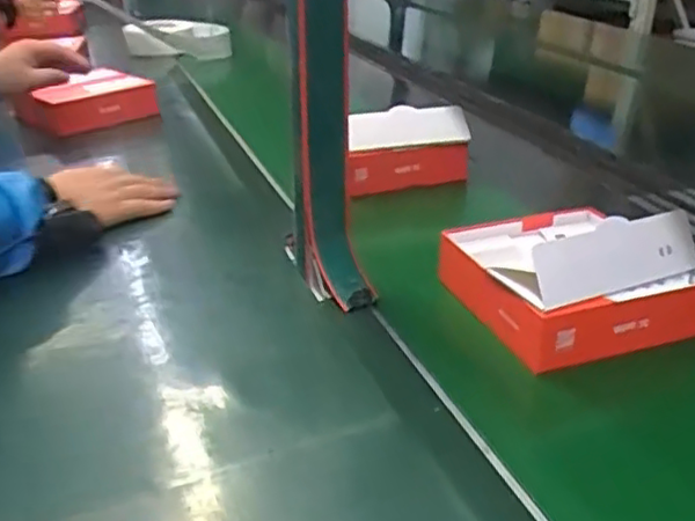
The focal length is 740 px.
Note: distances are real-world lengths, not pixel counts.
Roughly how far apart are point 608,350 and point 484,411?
0.403ft

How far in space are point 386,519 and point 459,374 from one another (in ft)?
0.908

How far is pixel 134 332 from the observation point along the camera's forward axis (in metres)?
0.675

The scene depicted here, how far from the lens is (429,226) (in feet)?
3.226

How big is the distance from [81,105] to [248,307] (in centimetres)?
74.6

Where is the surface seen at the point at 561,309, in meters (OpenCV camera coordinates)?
(0.171, 0.039, 0.588)

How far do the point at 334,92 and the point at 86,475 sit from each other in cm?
38.3

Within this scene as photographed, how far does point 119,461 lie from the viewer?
20.53 inches

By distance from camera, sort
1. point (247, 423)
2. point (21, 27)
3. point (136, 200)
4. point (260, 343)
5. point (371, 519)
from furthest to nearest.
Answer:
1. point (21, 27)
2. point (136, 200)
3. point (260, 343)
4. point (247, 423)
5. point (371, 519)

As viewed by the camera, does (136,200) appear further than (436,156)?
No

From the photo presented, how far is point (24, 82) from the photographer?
1.161m

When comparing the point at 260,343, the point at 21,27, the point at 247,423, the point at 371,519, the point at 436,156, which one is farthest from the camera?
the point at 21,27

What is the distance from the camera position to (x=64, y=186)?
90.5cm

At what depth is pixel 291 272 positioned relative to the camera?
2.481 ft

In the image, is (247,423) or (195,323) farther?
(195,323)

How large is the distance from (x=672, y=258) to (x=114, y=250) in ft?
1.932

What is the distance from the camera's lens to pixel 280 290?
2.375 ft

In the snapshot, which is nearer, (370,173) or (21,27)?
(370,173)

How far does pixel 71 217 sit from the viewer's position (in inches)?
32.67

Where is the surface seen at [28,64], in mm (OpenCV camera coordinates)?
(-472, -291, 1112)

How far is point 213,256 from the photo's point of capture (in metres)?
0.793

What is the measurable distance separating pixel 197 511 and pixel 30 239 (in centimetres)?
42.4

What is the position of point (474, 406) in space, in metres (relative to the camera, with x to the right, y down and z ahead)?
(0.117, 0.135, 0.680)
